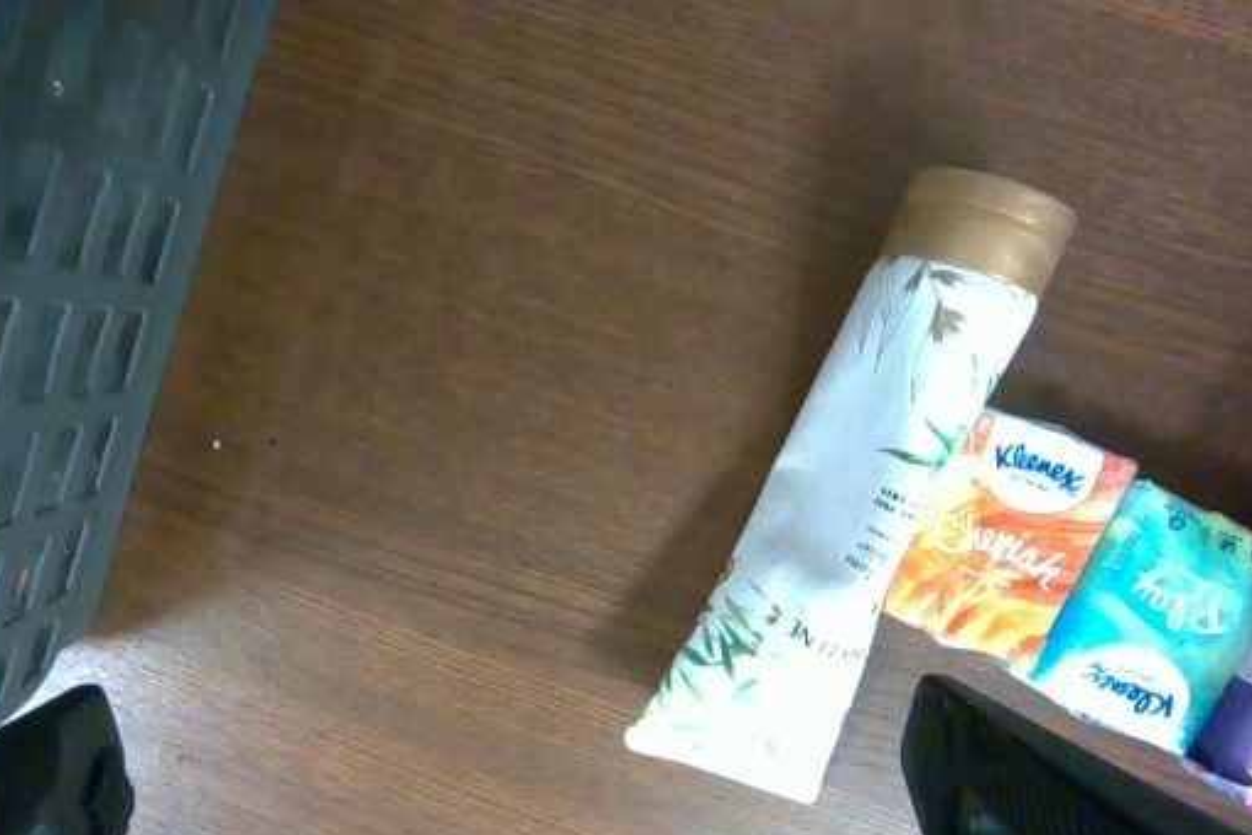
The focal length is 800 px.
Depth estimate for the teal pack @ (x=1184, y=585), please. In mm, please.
245mm
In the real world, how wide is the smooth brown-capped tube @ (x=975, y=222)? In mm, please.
27mm
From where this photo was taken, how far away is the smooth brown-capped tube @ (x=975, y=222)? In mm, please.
231mm
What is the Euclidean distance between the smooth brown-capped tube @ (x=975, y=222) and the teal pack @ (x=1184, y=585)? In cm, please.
13.2cm
